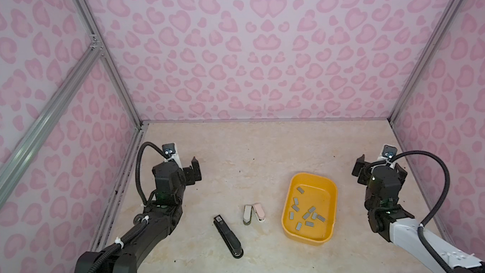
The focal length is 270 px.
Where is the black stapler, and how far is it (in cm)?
(232, 241), 84.8 cm
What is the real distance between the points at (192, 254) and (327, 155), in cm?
64.0
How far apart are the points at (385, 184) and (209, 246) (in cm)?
56.8
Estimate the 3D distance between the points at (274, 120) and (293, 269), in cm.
65.7
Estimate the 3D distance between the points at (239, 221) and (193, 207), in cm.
17.7
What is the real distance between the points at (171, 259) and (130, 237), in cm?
38.3
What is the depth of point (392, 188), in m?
0.633
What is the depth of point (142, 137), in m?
1.204
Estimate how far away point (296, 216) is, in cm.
93.7
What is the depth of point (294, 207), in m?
0.957
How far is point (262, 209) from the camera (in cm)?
92.1
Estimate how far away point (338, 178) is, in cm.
105.3
